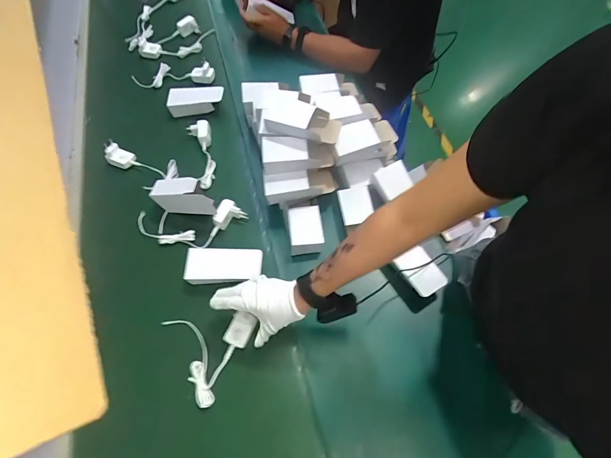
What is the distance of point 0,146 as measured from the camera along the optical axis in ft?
0.88

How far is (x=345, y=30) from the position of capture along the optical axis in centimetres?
124.2

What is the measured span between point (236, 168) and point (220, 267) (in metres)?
0.27

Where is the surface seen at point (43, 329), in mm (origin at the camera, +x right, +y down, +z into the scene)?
(-155, 59, 199)

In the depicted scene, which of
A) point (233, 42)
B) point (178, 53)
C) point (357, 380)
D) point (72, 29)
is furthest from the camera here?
point (72, 29)

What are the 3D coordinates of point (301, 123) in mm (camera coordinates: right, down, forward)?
(-8, -205, 648)

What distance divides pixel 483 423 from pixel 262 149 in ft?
2.04

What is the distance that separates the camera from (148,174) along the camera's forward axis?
80.4 centimetres

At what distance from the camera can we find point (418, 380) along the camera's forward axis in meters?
0.60

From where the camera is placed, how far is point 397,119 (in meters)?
1.31

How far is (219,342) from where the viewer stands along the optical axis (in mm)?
608

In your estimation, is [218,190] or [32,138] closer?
[32,138]

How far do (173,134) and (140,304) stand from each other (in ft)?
1.43

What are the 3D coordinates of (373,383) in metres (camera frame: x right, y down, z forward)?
(0.123, 0.281, 0.610)

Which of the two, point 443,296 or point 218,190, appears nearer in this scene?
point 443,296

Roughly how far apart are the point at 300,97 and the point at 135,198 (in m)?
0.45

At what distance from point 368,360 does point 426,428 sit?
0.14 m

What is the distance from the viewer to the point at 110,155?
0.82 meters

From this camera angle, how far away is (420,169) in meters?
1.17

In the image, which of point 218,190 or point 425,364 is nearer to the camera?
point 425,364

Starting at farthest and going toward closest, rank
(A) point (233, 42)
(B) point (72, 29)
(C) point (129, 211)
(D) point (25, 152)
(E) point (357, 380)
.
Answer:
1. (B) point (72, 29)
2. (A) point (233, 42)
3. (C) point (129, 211)
4. (E) point (357, 380)
5. (D) point (25, 152)

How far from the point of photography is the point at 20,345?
0.19 metres

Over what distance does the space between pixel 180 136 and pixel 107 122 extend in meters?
0.18
